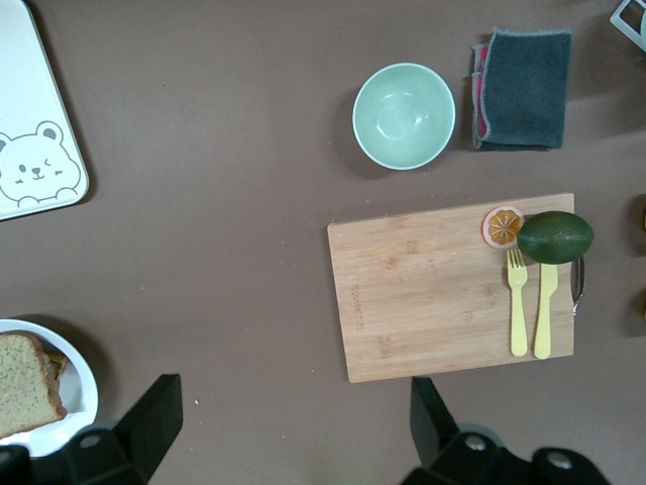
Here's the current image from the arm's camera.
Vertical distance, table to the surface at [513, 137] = 1.4 in
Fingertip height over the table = 15.1 in
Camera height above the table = 21.0 in
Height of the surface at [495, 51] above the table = 0.7 in
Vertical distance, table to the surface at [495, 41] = 0.6 in
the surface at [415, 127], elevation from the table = 0.6 in
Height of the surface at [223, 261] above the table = 0.0 in
